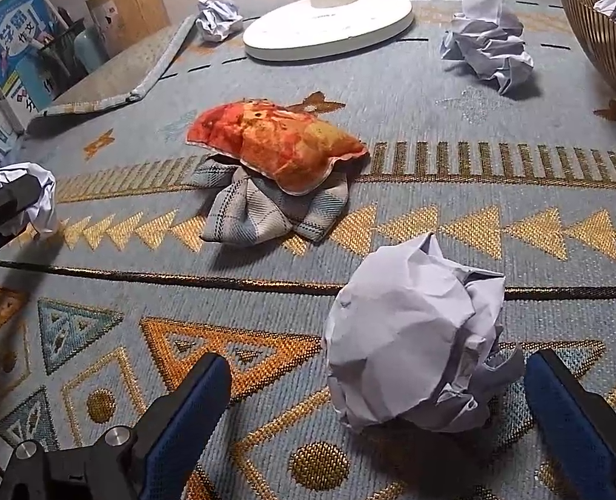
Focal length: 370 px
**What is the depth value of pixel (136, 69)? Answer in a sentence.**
Pixel (136, 69) is at a depth of 34.9 cm.

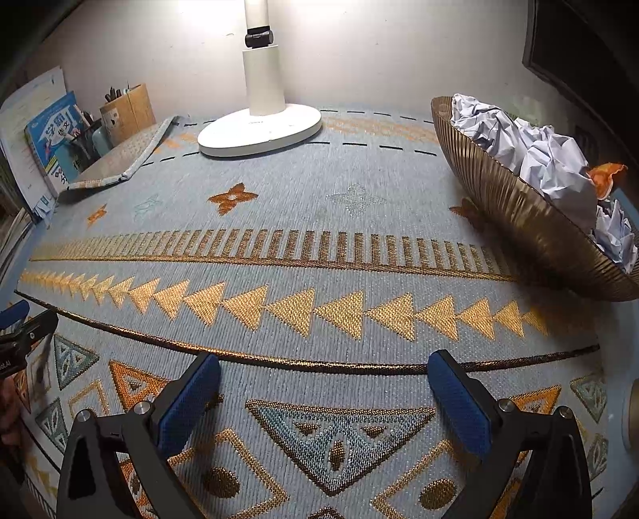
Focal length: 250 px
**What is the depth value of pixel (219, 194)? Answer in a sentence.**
Pixel (219, 194) is at a depth of 19.0 cm.

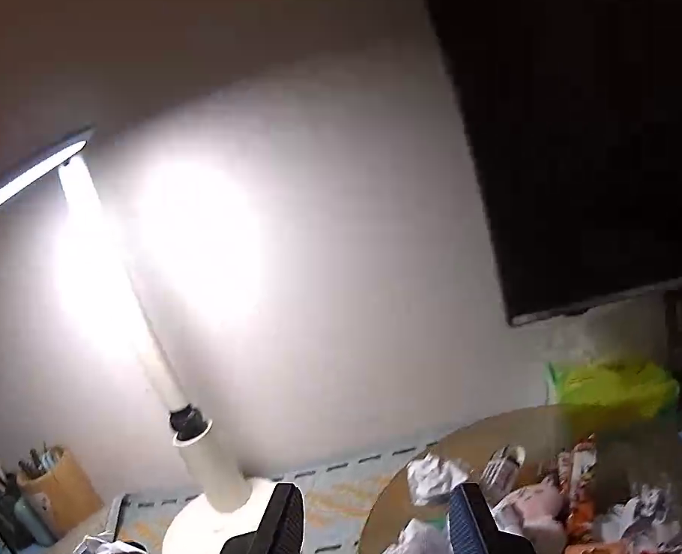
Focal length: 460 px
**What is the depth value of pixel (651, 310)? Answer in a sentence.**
Pixel (651, 310) is at a depth of 43.7 cm.

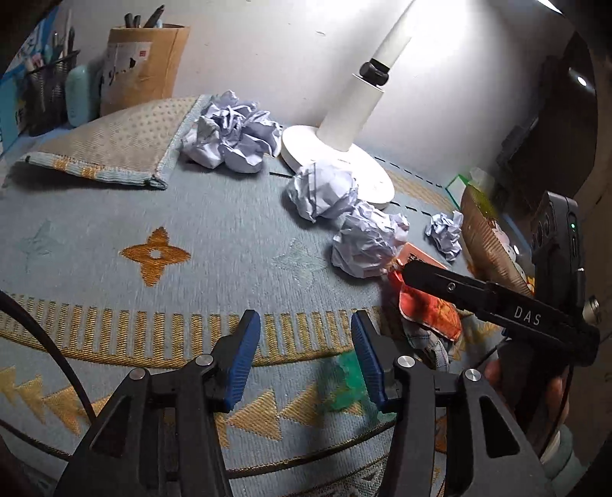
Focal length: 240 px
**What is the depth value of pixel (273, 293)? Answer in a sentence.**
Pixel (273, 293) is at a depth of 14.6 cm.

